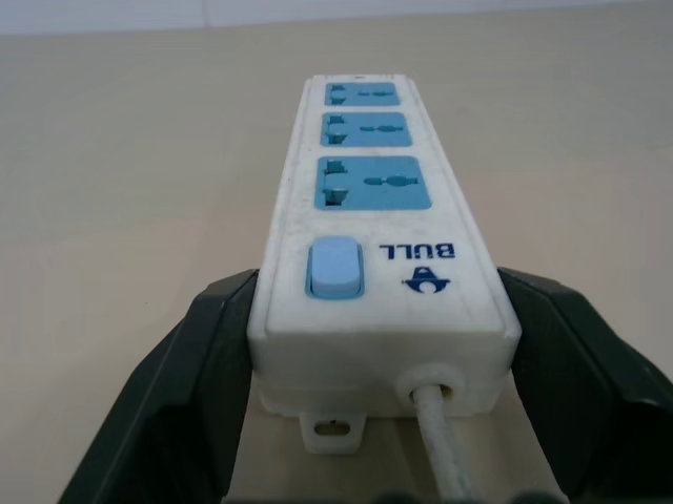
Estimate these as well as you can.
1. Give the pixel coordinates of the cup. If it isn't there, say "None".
None
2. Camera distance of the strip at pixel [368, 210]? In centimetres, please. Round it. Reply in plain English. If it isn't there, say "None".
Looks like 11 cm.
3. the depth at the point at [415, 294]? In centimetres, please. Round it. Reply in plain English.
It's roughly 9 cm from the lens.
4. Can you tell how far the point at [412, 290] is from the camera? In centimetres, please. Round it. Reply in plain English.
Approximately 9 cm.
